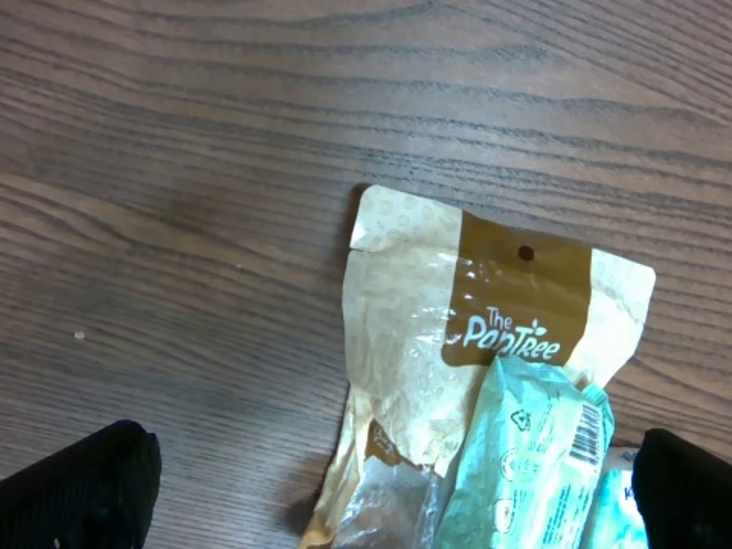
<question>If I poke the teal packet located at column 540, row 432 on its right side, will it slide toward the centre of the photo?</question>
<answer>Yes</answer>
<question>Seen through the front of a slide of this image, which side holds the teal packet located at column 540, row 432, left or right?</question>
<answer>Right</answer>
